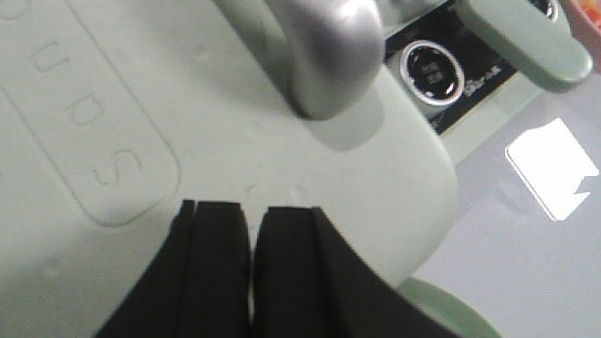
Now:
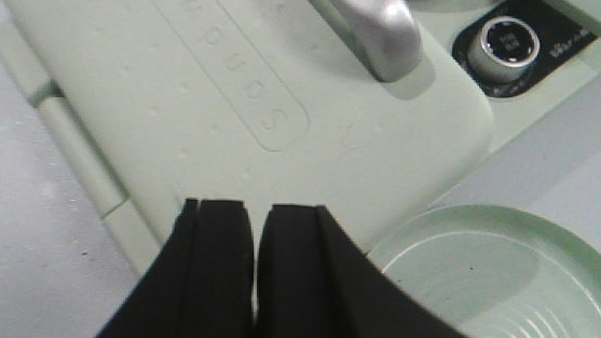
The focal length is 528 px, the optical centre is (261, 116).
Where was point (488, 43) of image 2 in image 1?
[407, 72]
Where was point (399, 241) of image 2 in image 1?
hidden
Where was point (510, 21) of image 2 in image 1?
[431, 46]
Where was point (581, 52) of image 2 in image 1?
[493, 92]
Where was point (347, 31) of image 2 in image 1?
[257, 32]
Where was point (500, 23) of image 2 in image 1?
[420, 48]
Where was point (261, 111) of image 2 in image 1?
[96, 152]
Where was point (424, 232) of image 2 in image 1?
hidden
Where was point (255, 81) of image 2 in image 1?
[88, 97]
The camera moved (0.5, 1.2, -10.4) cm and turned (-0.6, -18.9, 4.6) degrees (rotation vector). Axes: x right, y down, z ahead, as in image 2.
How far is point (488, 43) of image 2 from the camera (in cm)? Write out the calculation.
In image 1: (407, 72)
Lens distortion: small
Corrected for the turn = (407, 72) rotated by (0.6, 18.9, -4.6) degrees = (617, 37)
Parallax in x = 617 - 488 = 129 px
Pixels from centre = 617 - 261 = 356 px
Depth = (focal length * move right - pixels from centre * move ahead) / parallax = (528 * 0.5 - 356 * (-10.4)) / 129 = (264 - (-3702.4)) / 129 = 3966.4 / 129 = 30.7 cm
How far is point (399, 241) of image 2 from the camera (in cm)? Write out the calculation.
In image 1: hidden, so can't triangulate
Depth ≈ 32.0 cm
